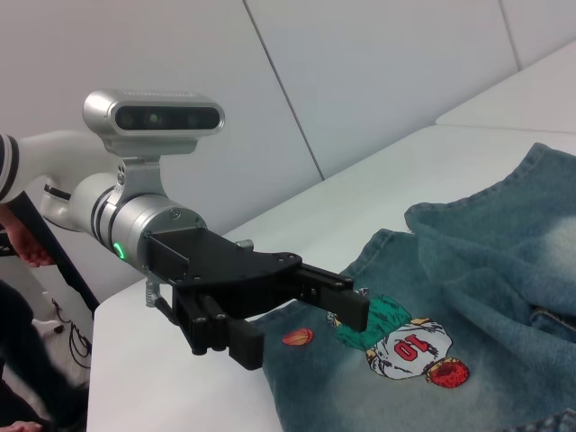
* **deeper object, the spot at pixel [407, 92] vs the spot at pixel [498, 123]:** spot at pixel [407, 92]
* **farther from viewpoint the spot at pixel [465, 340] vs the spot at pixel [354, 142]:** spot at pixel [354, 142]
* **the spot at pixel [270, 395] depth (from camera) (centimetres):** 41.7
* **the spot at pixel [157, 210] camera depth (centimetres):** 37.6
* **measured depth of the spot at pixel [343, 271] (centimetres):** 53.2
